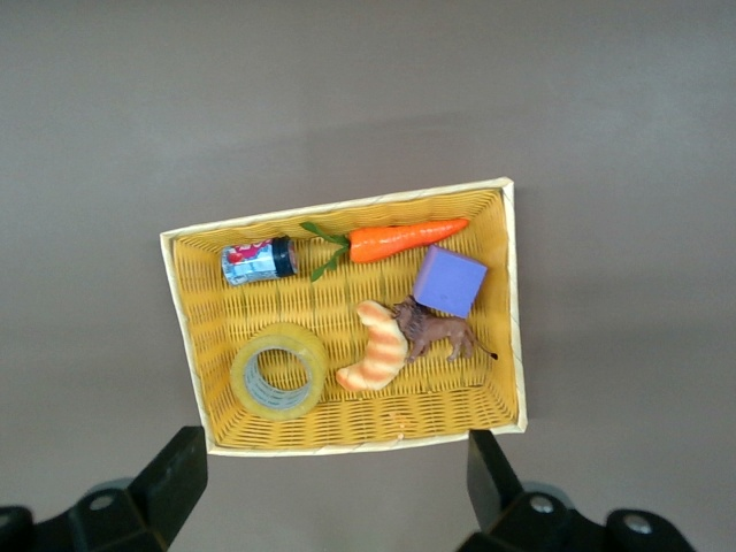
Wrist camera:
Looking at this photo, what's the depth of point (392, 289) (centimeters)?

about 55.5 cm

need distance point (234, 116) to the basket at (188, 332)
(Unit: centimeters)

about 26.3 cm

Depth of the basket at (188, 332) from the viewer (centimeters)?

about 51.7 cm

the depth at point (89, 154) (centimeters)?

about 55.0 cm

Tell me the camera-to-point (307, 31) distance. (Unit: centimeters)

about 51.2 cm

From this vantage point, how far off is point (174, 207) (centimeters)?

about 55.6 cm

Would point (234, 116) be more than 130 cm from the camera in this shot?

no

